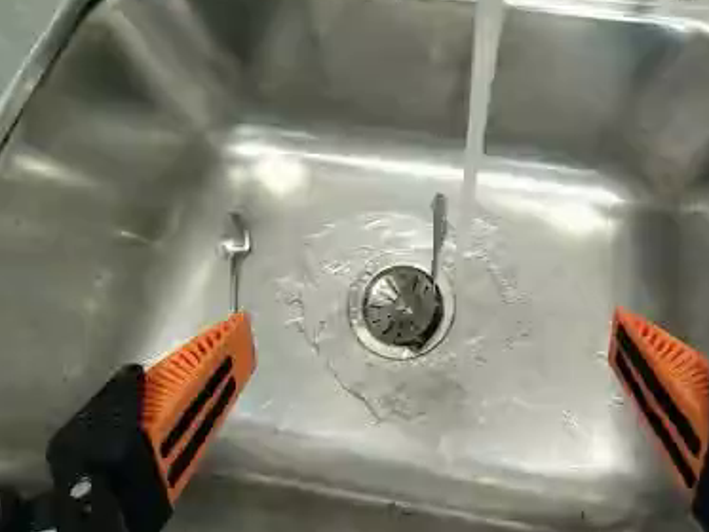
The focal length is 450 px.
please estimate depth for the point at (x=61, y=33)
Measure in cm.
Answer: 34.8 centimeters.
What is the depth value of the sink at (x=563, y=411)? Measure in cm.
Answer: 42.5 centimeters.
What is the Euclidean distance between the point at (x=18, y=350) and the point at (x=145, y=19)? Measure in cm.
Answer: 28.0 centimeters.
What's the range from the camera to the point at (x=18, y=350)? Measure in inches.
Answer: 14.9 inches.
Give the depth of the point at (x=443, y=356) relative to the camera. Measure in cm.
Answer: 46.8 centimeters.
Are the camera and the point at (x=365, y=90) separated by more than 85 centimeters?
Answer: No.
